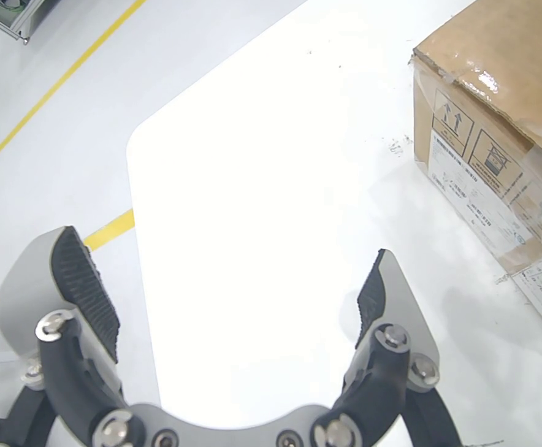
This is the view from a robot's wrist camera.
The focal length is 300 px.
Q: What's the distance to pixel 376,343 from the camera position, in inches? Use a full sentence.
A: The photo places pixel 376,343 at a depth of 3.3in.
Q: What's the distance to pixel 54,109 from the camera position, in inches? Use a full sentence.
A: The photo places pixel 54,109 at a depth of 76.9in.
Q: What's the distance to pixel 127,345 from the camera position, in inches? Use a full sentence.
A: The photo places pixel 127,345 at a depth of 46.0in.
Q: What's the distance to pixel 362,165 from the camera position, in inches? Use a full sentence.
A: The photo places pixel 362,165 at a depth of 14.2in.
Q: What's the distance to pixel 511,287 from the camera position, in inches? Use a full sentence.
A: The photo places pixel 511,287 at a depth of 11.1in.
Q: What's the distance to pixel 190,199 from the camera position, in inches? Use a full sentence.
A: The photo places pixel 190,199 at a depth of 17.6in.
